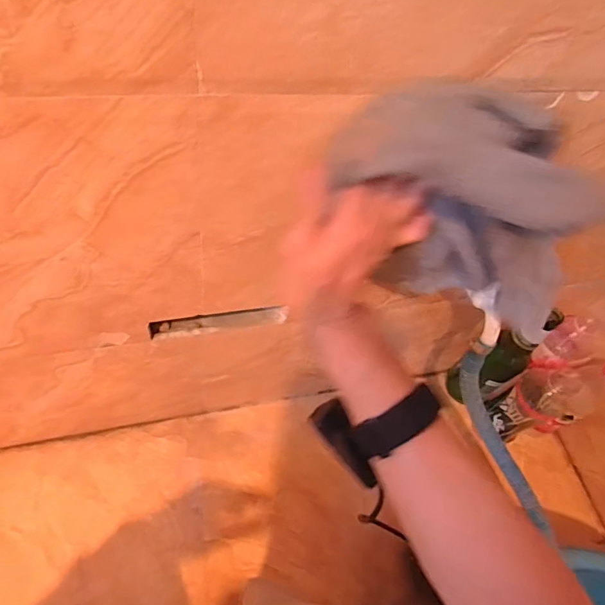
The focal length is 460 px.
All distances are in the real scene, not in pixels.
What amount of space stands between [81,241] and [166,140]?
0.111 metres

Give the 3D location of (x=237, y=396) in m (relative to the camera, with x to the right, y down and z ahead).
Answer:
(-0.108, 0.151, 0.761)

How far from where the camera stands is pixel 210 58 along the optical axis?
23.0 centimetres

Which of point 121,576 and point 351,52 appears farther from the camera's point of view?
point 121,576

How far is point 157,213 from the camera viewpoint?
32.1cm

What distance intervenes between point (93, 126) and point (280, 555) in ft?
2.037

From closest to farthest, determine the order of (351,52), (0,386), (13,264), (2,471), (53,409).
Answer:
(351,52) → (13,264) → (0,386) → (53,409) → (2,471)

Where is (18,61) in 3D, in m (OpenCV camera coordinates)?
(-0.134, -0.114, 0.208)

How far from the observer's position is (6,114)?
229 millimetres

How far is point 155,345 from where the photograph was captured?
506 mm

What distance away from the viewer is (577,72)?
30.2cm

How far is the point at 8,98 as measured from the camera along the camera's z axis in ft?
0.728

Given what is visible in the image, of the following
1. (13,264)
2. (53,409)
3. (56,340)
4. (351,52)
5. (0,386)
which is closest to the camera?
(351,52)

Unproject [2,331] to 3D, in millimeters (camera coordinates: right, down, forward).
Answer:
(-267, 25, 405)

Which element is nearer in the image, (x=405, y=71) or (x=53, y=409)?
(x=405, y=71)

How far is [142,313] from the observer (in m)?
0.436

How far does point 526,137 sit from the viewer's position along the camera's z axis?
29.6 centimetres

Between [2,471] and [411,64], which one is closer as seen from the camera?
[411,64]

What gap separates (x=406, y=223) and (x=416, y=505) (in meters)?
0.198

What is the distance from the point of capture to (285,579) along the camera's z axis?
0.655 metres

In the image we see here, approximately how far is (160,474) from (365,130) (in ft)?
1.964

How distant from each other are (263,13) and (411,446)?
28.5 cm

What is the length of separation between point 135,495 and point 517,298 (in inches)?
22.50
